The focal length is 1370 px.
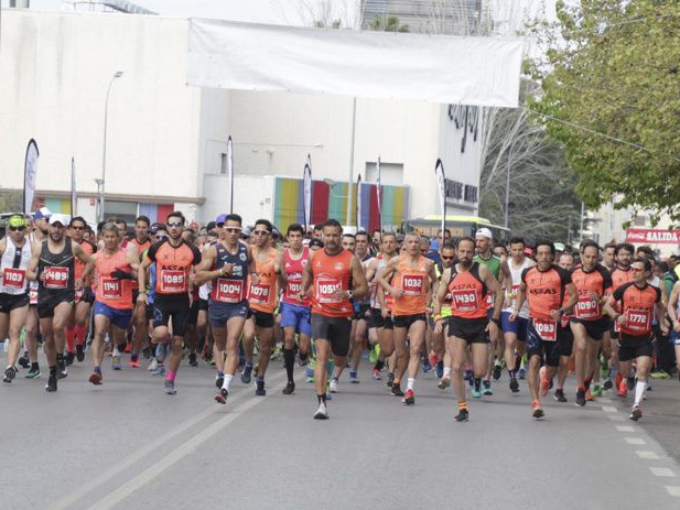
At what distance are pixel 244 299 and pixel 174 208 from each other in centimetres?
5915

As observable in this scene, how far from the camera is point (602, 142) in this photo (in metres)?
29.9

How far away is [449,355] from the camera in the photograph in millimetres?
14532

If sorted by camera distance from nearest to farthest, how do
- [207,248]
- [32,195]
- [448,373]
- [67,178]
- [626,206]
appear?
[207,248], [448,373], [32,195], [626,206], [67,178]

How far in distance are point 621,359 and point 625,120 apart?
14.0 m

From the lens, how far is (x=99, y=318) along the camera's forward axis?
1555cm

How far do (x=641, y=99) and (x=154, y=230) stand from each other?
11.8 m

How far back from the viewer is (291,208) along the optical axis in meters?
75.1

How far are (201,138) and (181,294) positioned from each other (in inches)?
2325

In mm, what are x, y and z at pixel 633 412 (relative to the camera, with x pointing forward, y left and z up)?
(14394, -3100, -1667)

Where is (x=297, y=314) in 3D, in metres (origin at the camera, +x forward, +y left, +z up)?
(15.09, 0.47, -0.65)

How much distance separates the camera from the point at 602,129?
1164 inches

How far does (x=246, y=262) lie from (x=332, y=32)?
3.06 meters

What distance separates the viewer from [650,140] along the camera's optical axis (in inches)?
1099

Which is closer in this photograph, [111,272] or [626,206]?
[111,272]

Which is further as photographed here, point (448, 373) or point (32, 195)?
point (32, 195)

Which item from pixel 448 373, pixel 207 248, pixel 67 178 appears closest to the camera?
pixel 207 248

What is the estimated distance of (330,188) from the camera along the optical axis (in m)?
77.0

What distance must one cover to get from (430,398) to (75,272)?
4268mm

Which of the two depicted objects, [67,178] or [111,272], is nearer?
[111,272]

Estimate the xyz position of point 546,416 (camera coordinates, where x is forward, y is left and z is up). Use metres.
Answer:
(14.44, -2.18, -1.71)

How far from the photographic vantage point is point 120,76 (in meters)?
73.8

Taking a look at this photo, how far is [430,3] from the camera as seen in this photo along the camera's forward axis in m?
71.1
